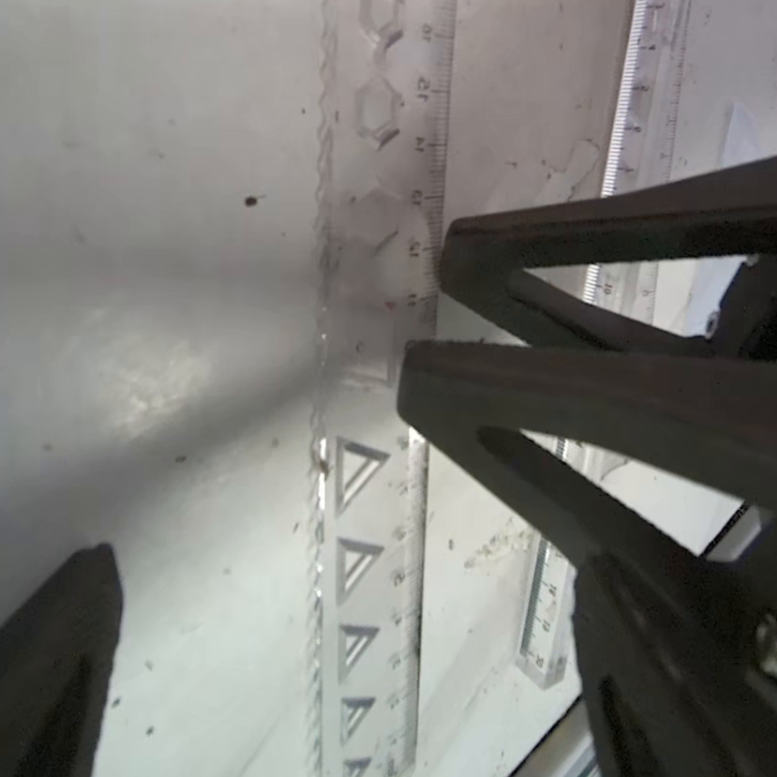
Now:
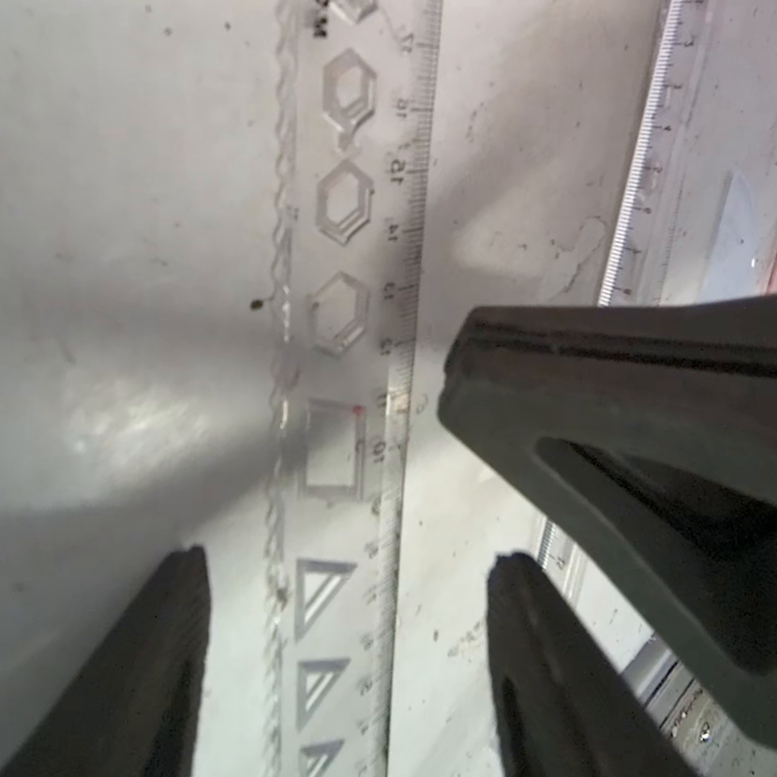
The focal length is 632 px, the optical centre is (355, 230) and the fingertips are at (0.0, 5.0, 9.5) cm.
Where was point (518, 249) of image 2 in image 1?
[508, 167]
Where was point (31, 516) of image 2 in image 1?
[57, 380]
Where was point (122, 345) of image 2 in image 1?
[127, 230]
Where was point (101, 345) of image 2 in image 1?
[109, 229]
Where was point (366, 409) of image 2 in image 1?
[398, 307]
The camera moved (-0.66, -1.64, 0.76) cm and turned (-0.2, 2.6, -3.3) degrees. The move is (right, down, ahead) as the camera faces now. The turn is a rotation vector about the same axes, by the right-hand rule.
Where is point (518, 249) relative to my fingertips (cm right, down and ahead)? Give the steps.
In image 1: (508, 167)
Lens distortion: small
Corrected for the turn = (508, 167) rotated by (0.2, -2.6, 3.3) degrees = (481, 173)
Parallax in y = 173 - 249 = -76 px
Pixels from centre = 173 - 230 = -57 px
Depth = (focal length * move down - pixels from centre * move ahead) / parallax = (632 * (-1.64) - (-57) * 0.76) / (-76) = (-1036.48 - (-43.32)) / (-76) = -993.16 / (-76) = 13.1 cm
Right of the camera = (x - centre x) * depth / focal length = (518 - 355) * 13.1 / 632 = 3.4 cm
Down from the camera = (y - centre y) * depth / focal length = (249 - 230) * 13.1 / 632 = 0.4 cm
From the fingertips = (right, down, depth) - fingertips = (3.4, 0.4, 13.1) - (0.0, 5.0, 9.5) = (3.4, -4.6, 3.6) cm
If I closed now, would that point be between the fingertips? no
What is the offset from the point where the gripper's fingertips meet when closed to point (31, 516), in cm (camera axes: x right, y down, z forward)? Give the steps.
In image 1: (57, 380)
Lens distortion: small
Corrected for the turn = (57, 380) rotated by (0.2, -2.6, 3.3) degrees = (13, 363)
Parallax in y = 363 - 516 = -153 px
Pixels from centre = 363 - 230 = 133 px
Depth = (focal length * move down - pixels from centre * move ahead) / parallax = (632 * (-1.64) - 133 * 0.76) / (-153) = (-1036.48 - 101.08) / (-153) = -1137.56 / (-153) = 7.4 cm
Right of the camera: about -3.8 cm
Down from the camera: about 3.2 cm
From the fingertips = (right, down, depth) - fingertips = (-3.8, 3.2, 7.4) - (0.0, 5.0, 9.5) = (-3.8, -1.8, -2.1) cm
If I closed now, would that point be between the fingertips? no
